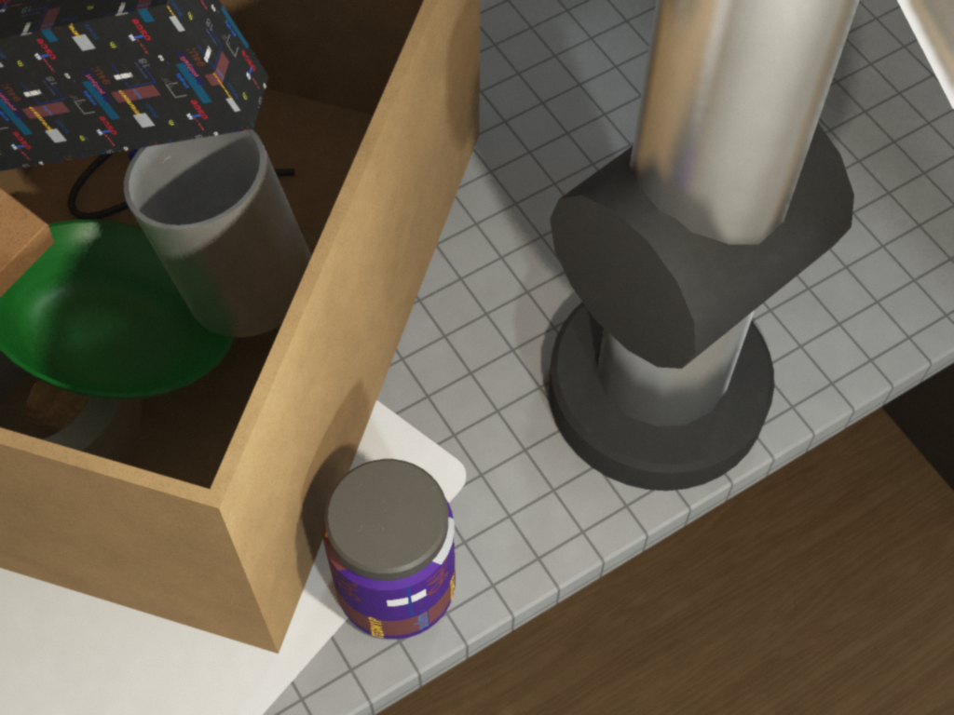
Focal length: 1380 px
The distance from the mug at pixel (x=230, y=249) to the jar at pixel (x=390, y=547) is 19.2 cm.
In camera coordinates, the spot at (x=709, y=316) has a depth of 67.6 cm.
Along the camera's viewing axis, the bowl at pixel (x=104, y=317) is 85.9 cm out.
By my estimate, the spot at (x=237, y=181) is 84.0 cm from the camera.
Relative to the camera, the mug at pixel (x=230, y=249) sits at a depth of 77.4 cm.
For the spot at (x=23, y=468) versus the spot at (x=6, y=347), closer to the camera is the spot at (x=23, y=468).
